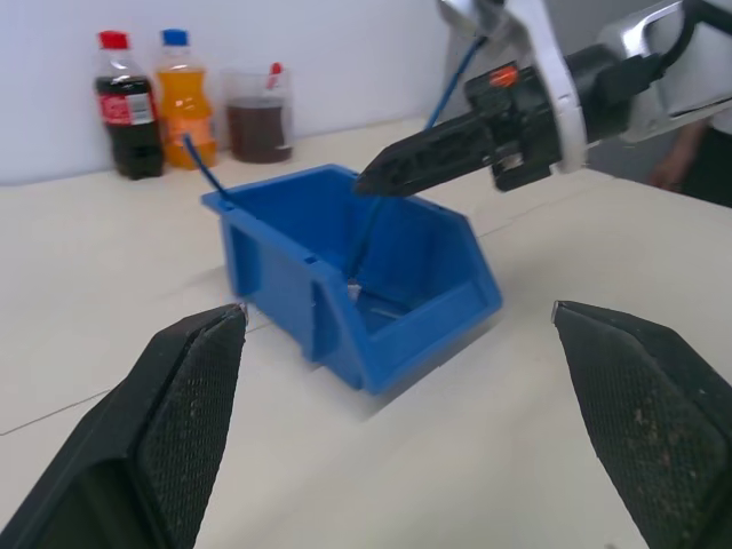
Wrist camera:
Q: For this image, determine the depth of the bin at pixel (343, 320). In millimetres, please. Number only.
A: 250
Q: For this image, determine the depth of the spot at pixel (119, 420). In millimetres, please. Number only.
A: 60
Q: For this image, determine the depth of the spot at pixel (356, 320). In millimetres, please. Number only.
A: 253
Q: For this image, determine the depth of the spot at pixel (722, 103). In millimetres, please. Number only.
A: 218
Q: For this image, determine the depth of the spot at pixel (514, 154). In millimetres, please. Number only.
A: 232
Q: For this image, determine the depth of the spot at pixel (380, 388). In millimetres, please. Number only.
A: 251
